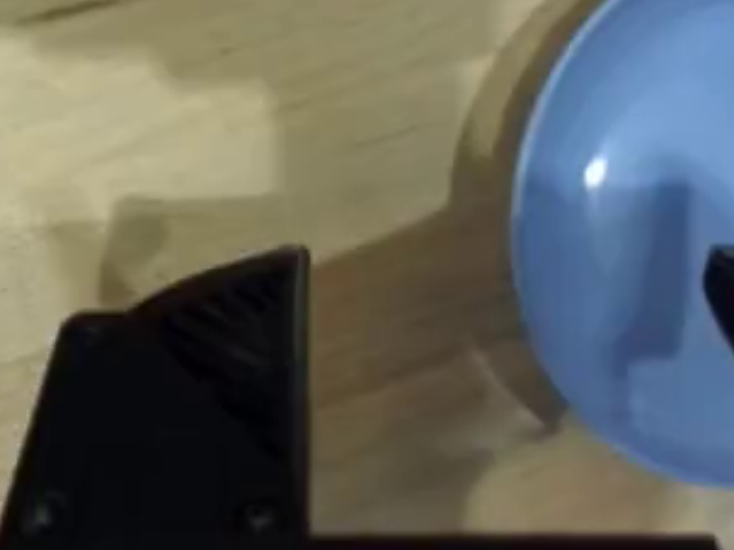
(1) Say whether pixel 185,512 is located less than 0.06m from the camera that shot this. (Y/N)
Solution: N
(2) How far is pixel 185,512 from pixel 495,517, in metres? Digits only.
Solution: 0.191
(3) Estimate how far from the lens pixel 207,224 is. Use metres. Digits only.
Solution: 0.261
